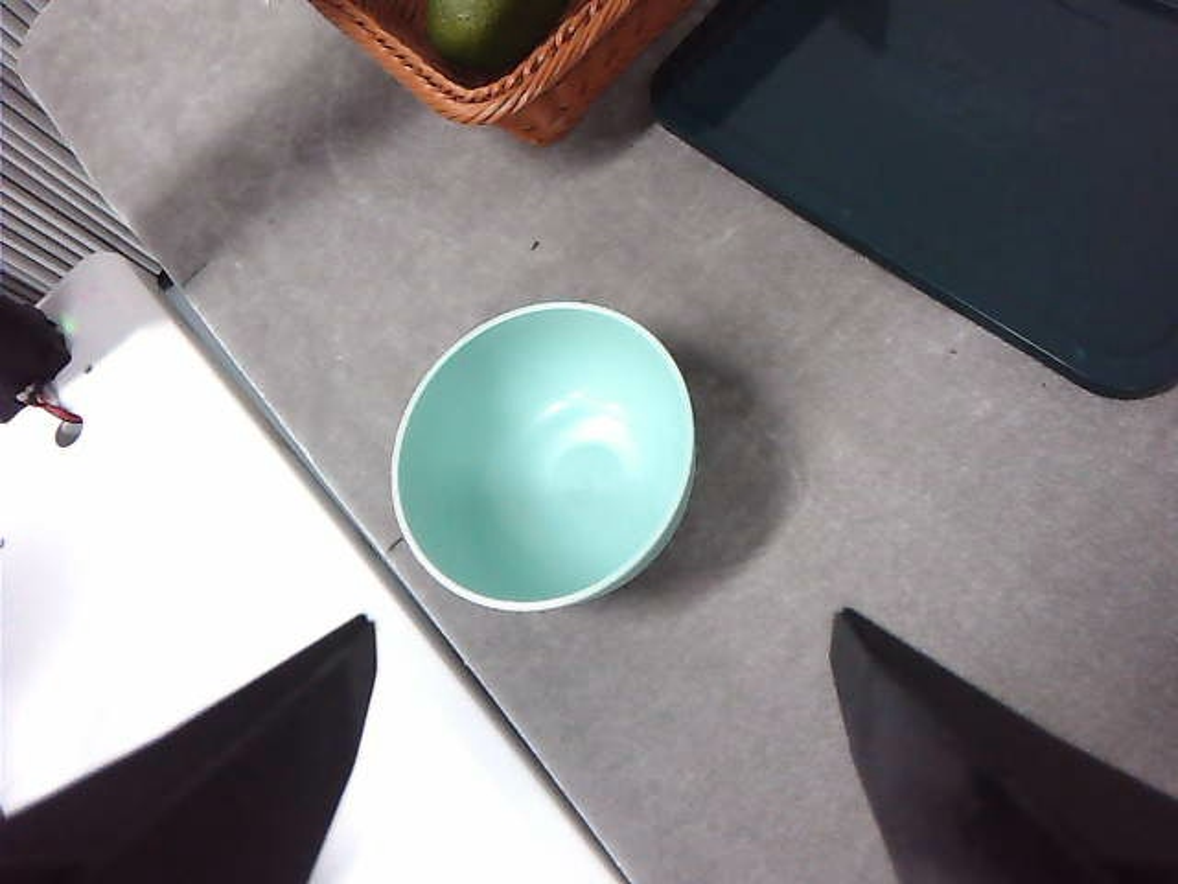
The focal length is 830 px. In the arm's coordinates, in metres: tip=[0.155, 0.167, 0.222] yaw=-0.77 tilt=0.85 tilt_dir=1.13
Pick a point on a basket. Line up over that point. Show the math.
Basket: pixel (545, 93)
Spot straight below the gripper: (795, 744)
Offset right in the image ≈ -0.081 m
Offset up in the image ≈ 0.276 m
Image right, in the arm's axes = (cos(yaw), sin(yaw)) = (cos(-0.77), sin(-0.77)) = (0.718, -0.696)
Image up, in the arm's axes = (-sin(yaw), cos(yaw)) = (0.696, 0.718)
Move = offset right * image right + offset up * image up = -0.081 * (0.718, -0.696) + 0.276 * (0.696, 0.718) = (0.134, 0.255) m
Target = tip + move = (0.155, 0.167) + (0.134, 0.255) = (0.289, 0.422) m
Length of the move = sqrt(0.134^2 + 0.255^2) = 0.288 m
Lined up before moving (within 0.02 m)? 0.288 >= 0.02, so no
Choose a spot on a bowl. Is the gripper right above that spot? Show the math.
Bowl: pixel (545, 446)
Spot straight below the gripper: (795, 744)
Offset right in the image ≈ -0.094 m
Offset up in the image ≈ 0.122 m
Image right, in the arm's axes = (cos(yaw), sin(yaw)) = (cos(-0.77), sin(-0.77)) = (0.718, -0.696)
Image up, in the arm's axes = (-sin(yaw), cos(yaw)) = (0.696, 0.718)
Move = offset right * image right + offset up * image up = -0.094 * (0.718, -0.696) + 0.122 * (0.696, 0.718) = (0.017, 0.153) m
Target = tip + move = (0.155, 0.167) + (0.017, 0.153) = (0.172, 0.320) m
Length of the move = sqrt(0.017^2 + 0.153^2) = 0.154 m
Lined up (within 0.02 m)? 0.154 >= 0.02, so no
